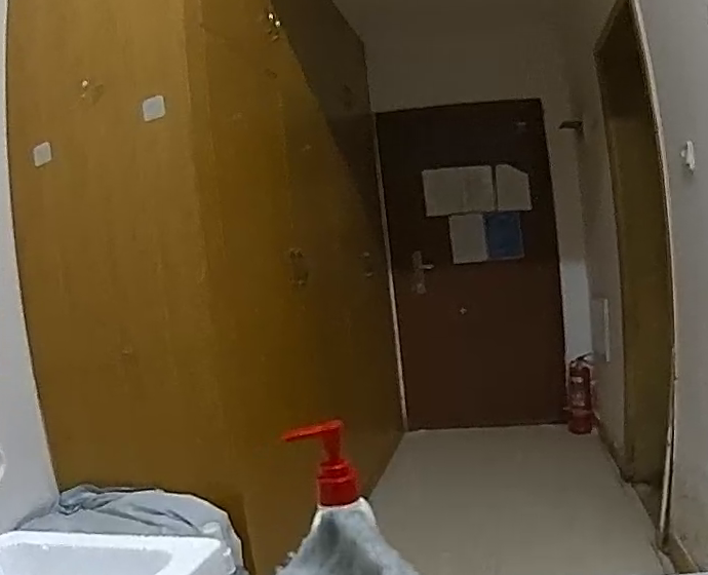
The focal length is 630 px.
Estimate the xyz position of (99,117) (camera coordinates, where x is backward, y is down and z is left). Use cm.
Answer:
(-153.4, -48.3, 65.5)

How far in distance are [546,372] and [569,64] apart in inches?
75.25

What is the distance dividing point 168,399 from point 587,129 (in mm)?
2645

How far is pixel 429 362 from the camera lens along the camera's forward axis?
12.910 ft

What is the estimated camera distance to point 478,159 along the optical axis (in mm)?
3831

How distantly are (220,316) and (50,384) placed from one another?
1.792 feet

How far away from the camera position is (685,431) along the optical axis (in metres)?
1.79

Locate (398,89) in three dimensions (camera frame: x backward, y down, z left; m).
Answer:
(-3.927, -1.292, -0.272)

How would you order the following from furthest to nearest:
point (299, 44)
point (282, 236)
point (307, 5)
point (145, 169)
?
point (307, 5) → point (299, 44) → point (282, 236) → point (145, 169)

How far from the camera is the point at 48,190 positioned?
1577 mm

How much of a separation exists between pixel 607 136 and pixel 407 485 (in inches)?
76.04

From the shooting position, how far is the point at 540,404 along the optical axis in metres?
3.78

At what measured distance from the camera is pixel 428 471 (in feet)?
10.28

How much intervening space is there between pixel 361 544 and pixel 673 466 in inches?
86.32

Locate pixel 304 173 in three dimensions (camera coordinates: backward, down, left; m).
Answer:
(-2.379, -0.442, 0.186)

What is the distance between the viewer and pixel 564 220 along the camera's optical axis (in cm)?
372.0

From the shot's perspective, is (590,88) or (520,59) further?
(520,59)

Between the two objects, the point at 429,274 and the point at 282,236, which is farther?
the point at 429,274

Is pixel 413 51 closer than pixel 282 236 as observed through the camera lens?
No

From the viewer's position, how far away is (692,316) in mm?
1710

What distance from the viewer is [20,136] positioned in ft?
5.23

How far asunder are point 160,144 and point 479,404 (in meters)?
2.90

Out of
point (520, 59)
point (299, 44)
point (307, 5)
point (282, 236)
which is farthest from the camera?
point (520, 59)
